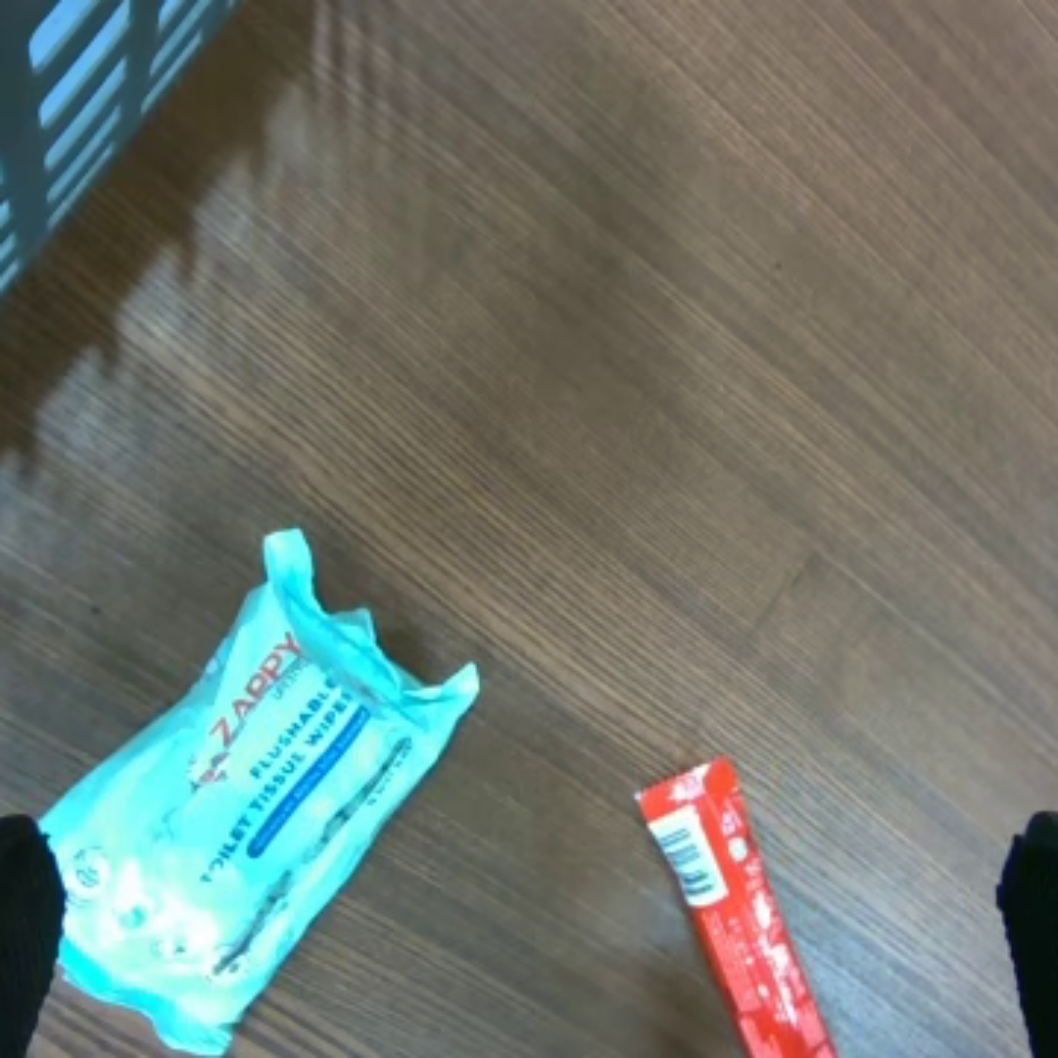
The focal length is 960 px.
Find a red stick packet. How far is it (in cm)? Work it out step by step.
Pixel: (695, 803)
Endpoints: (700, 934), (778, 907)
Size in pixels = sqrt((778 - 700)^2 + (934 - 907)^2) = 83 px
Real size: about 3.0 cm
Distance = focal length * real size / size in pixels = 960 * 3.0 / 83 = 34.7 cm
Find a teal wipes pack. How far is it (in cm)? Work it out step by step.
Pixel: (213, 836)
Endpoints: (91, 992), (366, 614)
Size in pixels = sqrt((366 - 91)^2 + (992 - 614)^2) = 467 px
Real size: about 11.8 cm
Distance = focal length * real size / size in pixels = 960 * 11.8 / 467 = 24.3 cm
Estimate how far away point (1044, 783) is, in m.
0.385
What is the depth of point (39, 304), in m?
0.263
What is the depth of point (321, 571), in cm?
28.7
